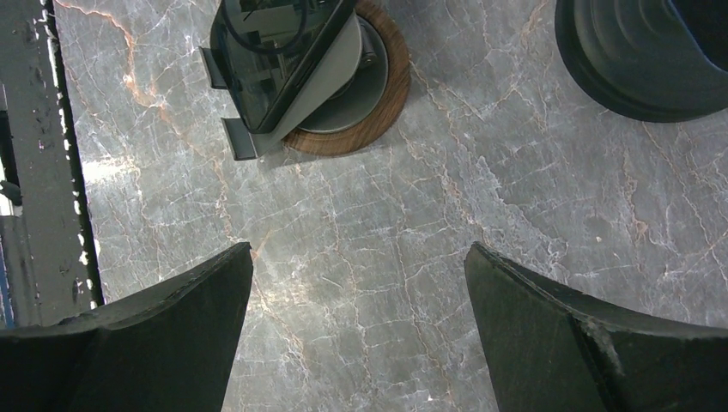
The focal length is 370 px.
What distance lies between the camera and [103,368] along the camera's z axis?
6.4cm

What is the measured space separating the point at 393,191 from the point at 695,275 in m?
0.166

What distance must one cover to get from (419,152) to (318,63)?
79 millimetres

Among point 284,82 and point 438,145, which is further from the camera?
point 438,145

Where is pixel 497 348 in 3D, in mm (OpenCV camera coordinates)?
(42, 44, 114)

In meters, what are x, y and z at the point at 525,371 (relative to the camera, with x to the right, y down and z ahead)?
(0.042, 0.042, 0.095)

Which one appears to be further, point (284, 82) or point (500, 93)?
point (500, 93)

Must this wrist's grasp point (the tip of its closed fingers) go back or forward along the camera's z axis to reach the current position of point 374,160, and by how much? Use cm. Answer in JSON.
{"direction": "forward", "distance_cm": 6.5}

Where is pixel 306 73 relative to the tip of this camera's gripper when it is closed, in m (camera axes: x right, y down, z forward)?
(-0.023, -0.075, 0.012)

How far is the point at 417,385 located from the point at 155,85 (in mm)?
242

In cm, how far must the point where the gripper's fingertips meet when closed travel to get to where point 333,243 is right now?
7.0

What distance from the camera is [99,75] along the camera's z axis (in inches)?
9.30

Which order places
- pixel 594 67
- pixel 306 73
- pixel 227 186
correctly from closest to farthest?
pixel 306 73
pixel 594 67
pixel 227 186

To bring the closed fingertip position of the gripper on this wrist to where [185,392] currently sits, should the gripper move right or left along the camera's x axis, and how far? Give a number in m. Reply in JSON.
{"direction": "left", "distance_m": 0.043}

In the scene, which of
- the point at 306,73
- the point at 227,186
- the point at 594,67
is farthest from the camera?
the point at 227,186

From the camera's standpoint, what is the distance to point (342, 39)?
147mm

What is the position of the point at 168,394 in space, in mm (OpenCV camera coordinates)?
(-45, 43, 85)

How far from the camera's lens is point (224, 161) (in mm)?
226

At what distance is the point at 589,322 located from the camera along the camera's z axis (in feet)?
0.232

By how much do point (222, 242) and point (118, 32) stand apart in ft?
0.496

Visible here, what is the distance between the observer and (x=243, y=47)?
0.181 m

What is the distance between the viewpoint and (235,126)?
0.202 metres

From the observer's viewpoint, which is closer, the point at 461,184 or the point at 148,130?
the point at 461,184

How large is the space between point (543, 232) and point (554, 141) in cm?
5.0

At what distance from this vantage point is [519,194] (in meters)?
0.205

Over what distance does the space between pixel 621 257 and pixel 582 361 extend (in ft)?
0.530

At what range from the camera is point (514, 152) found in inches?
8.09
